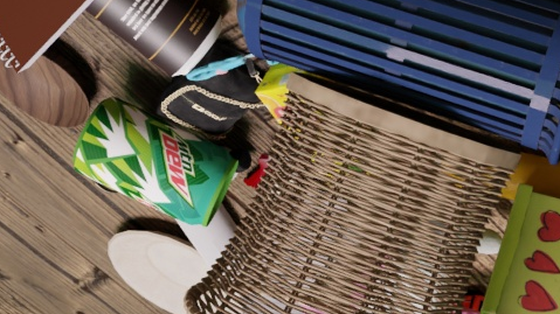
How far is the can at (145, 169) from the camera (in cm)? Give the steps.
Edge pixels: (81, 129), (225, 195)
Physical size ≈ 15.5 cm
Size in pixels = sqrt((225 - 81)^2 + (195 - 129)^2) = 158 px
Focal length ≈ 1070 px
Depth = focal length * physical size / size in pixels = 1070 * 15.5 / 158 = 105.0 cm
